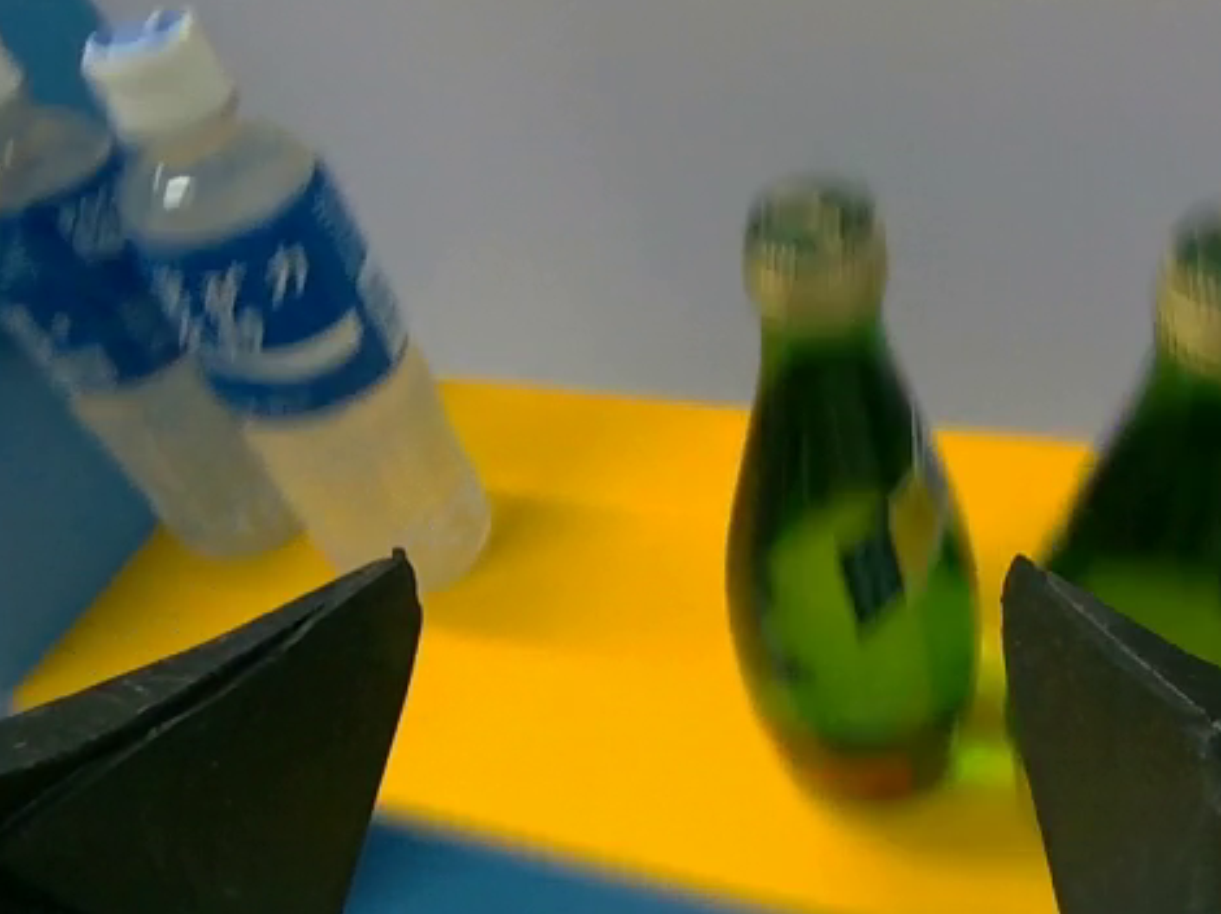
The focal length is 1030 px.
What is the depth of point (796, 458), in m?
0.222
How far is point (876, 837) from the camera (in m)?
0.298
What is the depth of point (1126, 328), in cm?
36.0
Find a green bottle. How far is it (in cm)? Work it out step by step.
Position in the image: (850, 569)
Opposite edges: (735, 494), (943, 483)
Span in pixels = sqrt((943 - 735)**2 + (494 - 483)**2) = 208 px
Actual span ~ 4.9 cm
Distance = focal length * actual span / span in pixels = 1030 * 4.9 / 208 = 24.3 cm
